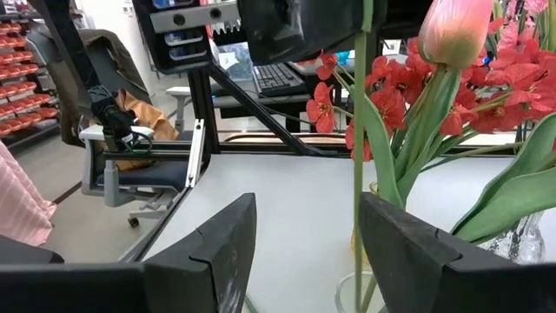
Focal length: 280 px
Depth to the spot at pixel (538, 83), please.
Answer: Around 16.8 cm.
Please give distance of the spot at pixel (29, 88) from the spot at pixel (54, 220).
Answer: They're about 202.2 cm apart.
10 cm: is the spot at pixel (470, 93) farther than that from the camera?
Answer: Yes.
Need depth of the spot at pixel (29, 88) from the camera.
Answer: Roughly 298.9 cm.
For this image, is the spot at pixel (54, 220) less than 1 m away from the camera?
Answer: No.
